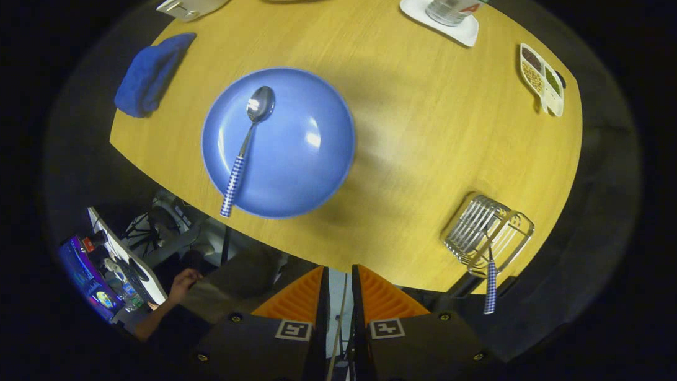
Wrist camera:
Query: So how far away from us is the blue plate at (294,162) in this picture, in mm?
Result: 249 millimetres.
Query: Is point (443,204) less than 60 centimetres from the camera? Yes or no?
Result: Yes.
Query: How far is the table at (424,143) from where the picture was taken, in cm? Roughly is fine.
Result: 25 centimetres.
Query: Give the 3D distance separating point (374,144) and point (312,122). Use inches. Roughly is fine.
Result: 3 inches.
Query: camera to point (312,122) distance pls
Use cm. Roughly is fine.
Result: 24 centimetres.
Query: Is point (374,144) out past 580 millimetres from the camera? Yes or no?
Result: No.
